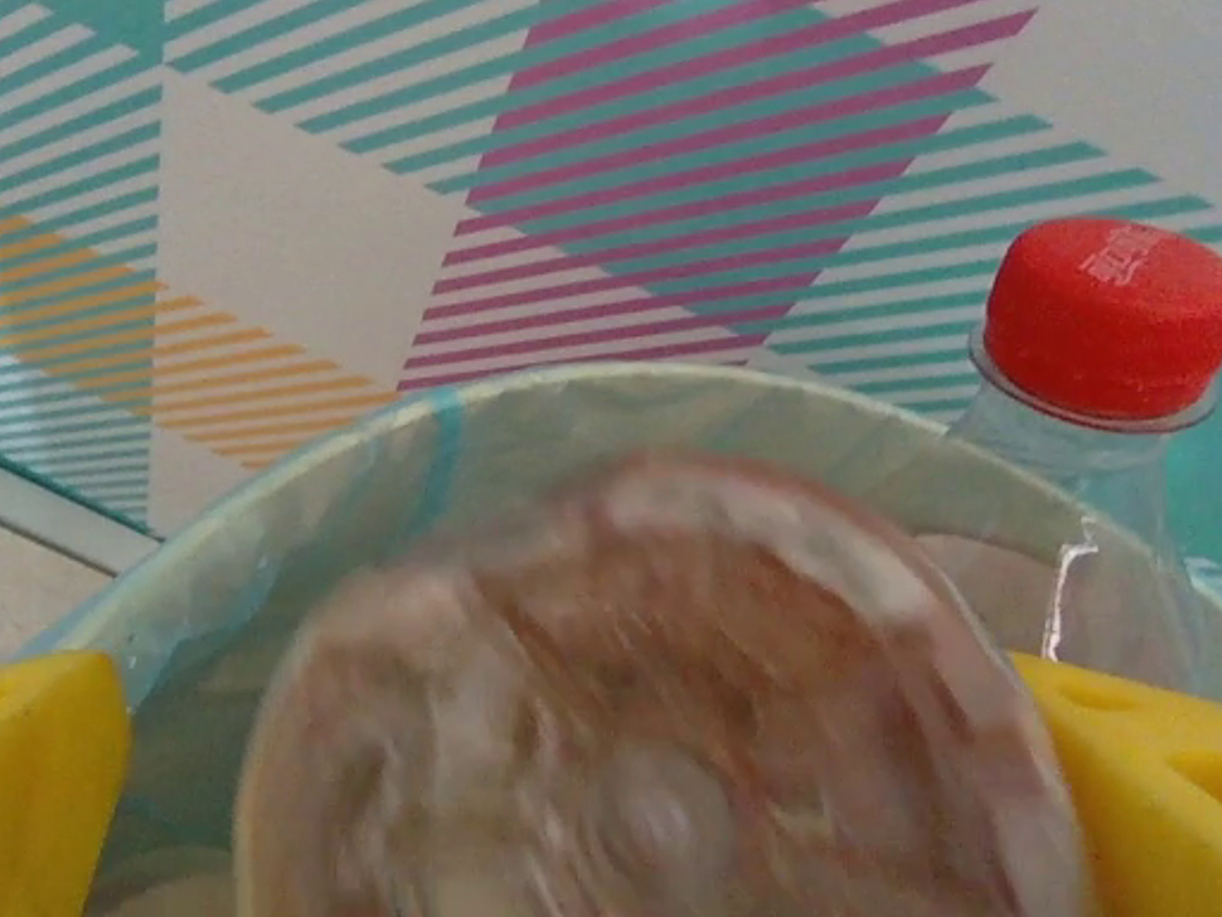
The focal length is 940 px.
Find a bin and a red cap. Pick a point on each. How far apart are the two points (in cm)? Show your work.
Bin: at (199, 619), depth ≈ 13.3 cm
Red cap: at (1113, 314), depth ≈ 12.5 cm
Offset in the image plane ≈ 13.2 cm
Depth offset = 13.3 − 12.5 = 0.8 cm
Straight-line distance = √(offset in the image plane² + depth offset²) = √(13.2² + 0.8²) = 13.2 cm
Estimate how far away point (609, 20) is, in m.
0.200
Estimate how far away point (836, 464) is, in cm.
18.4
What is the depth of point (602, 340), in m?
0.267
